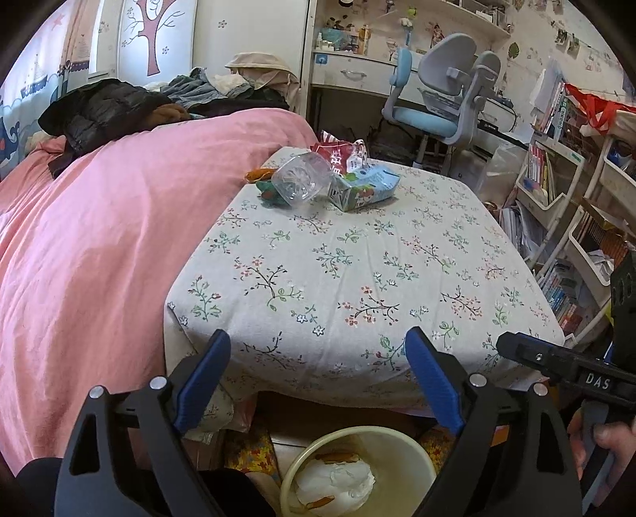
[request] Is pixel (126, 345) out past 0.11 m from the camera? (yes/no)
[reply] Yes.
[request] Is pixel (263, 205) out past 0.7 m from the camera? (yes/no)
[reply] No.
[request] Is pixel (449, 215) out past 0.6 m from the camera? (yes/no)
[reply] No.
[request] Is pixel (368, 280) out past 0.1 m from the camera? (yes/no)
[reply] Yes.
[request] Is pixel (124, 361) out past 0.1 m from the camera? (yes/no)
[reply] Yes.
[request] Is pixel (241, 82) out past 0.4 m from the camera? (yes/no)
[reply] Yes.
